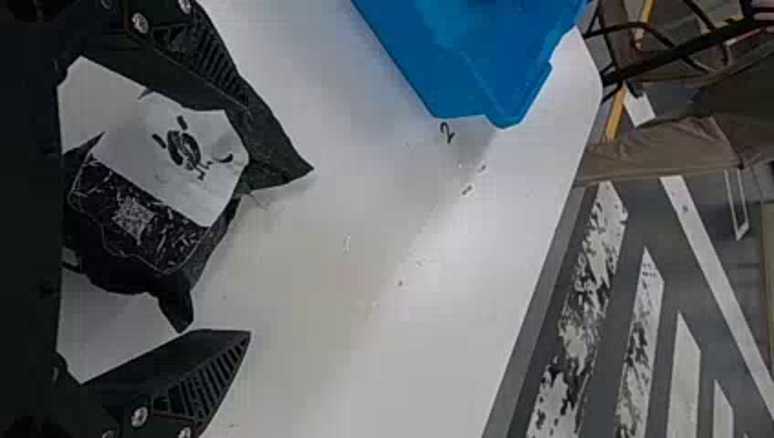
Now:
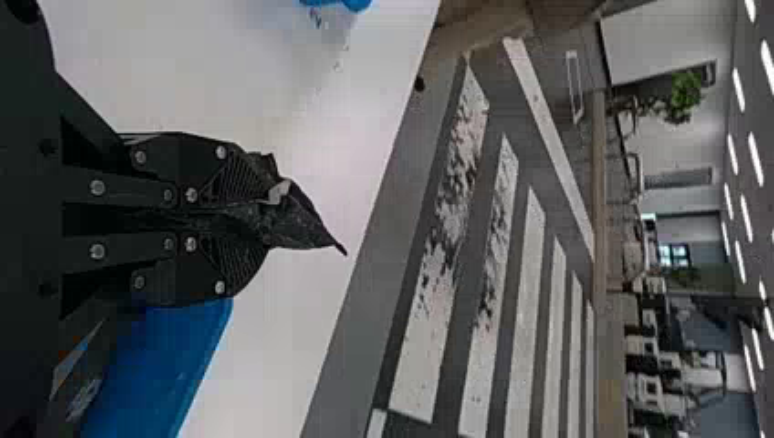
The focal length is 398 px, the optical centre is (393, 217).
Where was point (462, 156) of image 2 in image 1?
[594, 270]
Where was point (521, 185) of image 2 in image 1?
[667, 309]
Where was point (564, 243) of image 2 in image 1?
[730, 392]
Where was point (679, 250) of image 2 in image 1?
out of view
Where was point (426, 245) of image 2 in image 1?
[545, 375]
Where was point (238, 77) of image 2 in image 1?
[335, 210]
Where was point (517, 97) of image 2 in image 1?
[662, 207]
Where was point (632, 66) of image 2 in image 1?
out of view
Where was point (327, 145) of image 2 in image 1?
[445, 298]
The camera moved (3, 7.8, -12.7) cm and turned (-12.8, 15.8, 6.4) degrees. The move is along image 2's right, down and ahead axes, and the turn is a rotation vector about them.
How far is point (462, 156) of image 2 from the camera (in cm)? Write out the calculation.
Match in image 1: (594, 270)
Lens distortion: small
Corrected for the turn = (594, 270) rotated by (12.8, -15.8, -6.4) degrees = (470, 165)
Disparity in y = 165 - 156 = 9 px, too small to triangulate
Depth by eye ≈ 261.8 cm
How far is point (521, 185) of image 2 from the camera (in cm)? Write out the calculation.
Match in image 1: (667, 309)
Lens distortion: small
Corrected for the turn = (667, 309) rotated by (12.8, -15.8, -6.4) degrees = (527, 191)
Disparity in x = 527 - 521 = 6 px, too small to triangulate
Depth by eye ≈ 357.2 cm
